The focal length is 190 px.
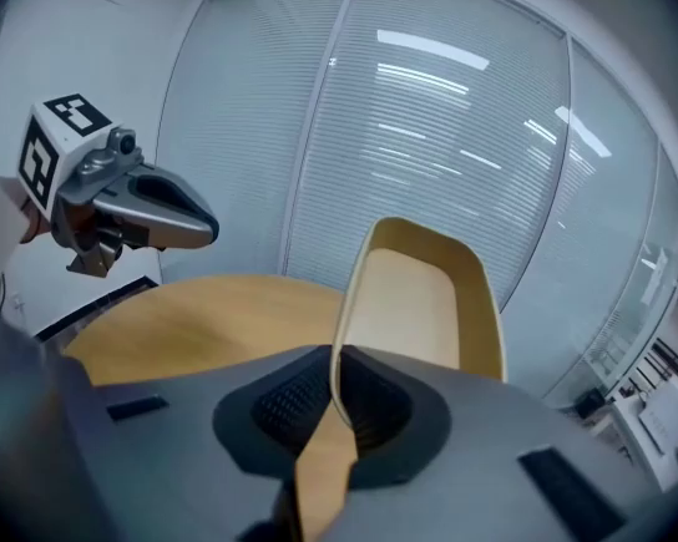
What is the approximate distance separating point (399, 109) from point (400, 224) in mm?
682

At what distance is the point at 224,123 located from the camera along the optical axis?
0.647 metres

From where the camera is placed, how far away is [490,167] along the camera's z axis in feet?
1.784

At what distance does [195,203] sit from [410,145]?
2.359 ft

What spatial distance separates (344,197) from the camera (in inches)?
27.90

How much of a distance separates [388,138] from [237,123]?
67.7 centimetres

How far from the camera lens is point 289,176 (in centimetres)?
70.2

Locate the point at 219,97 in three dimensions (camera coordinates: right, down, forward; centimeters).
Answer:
(-58.0, -83.0, 59.2)

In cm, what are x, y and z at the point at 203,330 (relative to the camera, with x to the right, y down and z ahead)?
(-35.3, 16.6, 42.5)

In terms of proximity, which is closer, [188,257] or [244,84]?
[244,84]

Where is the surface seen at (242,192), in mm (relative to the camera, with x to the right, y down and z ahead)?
(-453, -362, 771)

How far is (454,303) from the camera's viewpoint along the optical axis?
0.171 m

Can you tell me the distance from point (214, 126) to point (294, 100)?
447 millimetres

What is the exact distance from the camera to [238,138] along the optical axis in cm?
66.8

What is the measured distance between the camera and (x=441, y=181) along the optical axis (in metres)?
0.613

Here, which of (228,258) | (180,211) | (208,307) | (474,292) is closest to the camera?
(180,211)

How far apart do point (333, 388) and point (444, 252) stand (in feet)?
0.513

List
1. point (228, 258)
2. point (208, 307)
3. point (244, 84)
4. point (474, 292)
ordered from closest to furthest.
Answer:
point (474, 292) < point (208, 307) < point (244, 84) < point (228, 258)

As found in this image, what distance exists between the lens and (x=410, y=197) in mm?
663

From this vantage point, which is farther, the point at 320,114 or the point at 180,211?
the point at 320,114

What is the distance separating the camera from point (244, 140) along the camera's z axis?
0.667 metres

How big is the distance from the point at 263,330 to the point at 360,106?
834 mm
